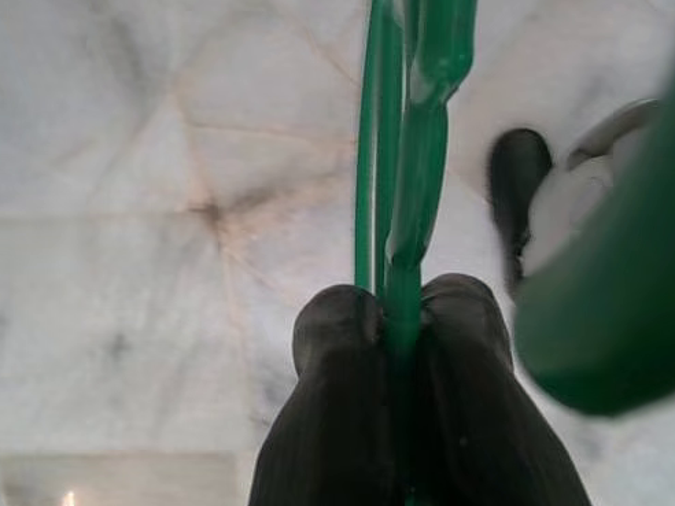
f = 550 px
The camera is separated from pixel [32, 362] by 709 millimeters.
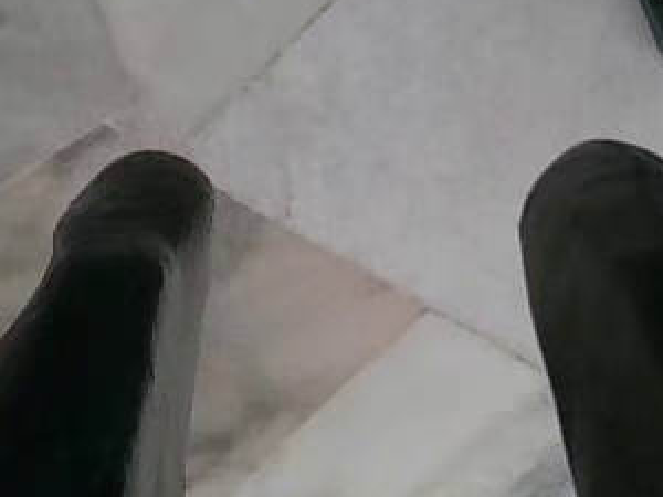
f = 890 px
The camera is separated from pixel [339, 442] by 752 millimeters.
